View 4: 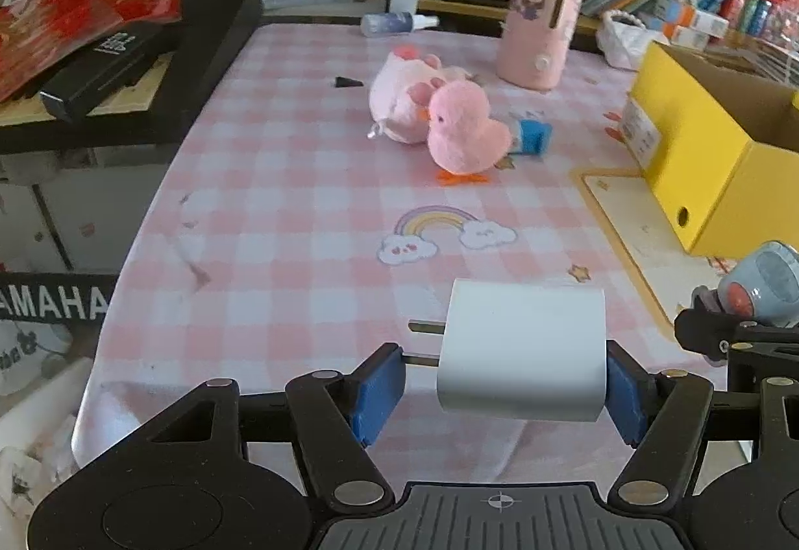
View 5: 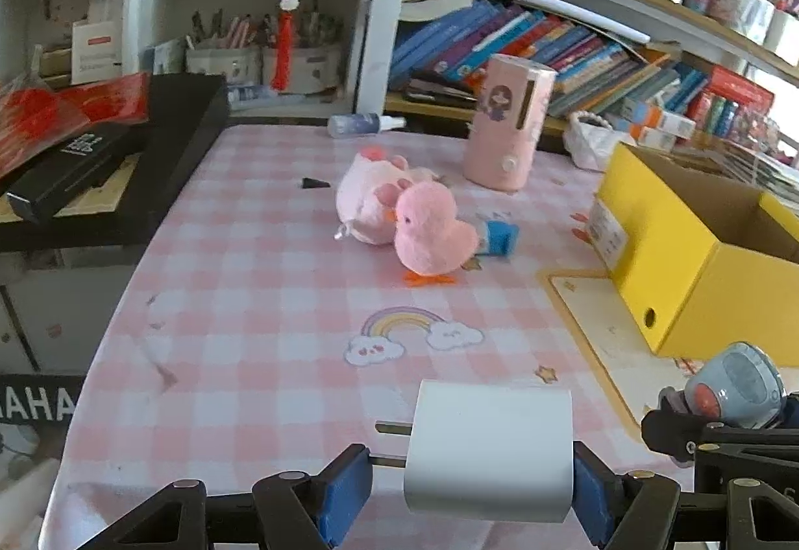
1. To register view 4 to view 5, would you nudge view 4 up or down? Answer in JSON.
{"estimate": "down"}
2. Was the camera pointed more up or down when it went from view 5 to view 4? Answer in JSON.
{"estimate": "down"}
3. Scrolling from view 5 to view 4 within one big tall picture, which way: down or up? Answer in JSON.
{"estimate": "down"}
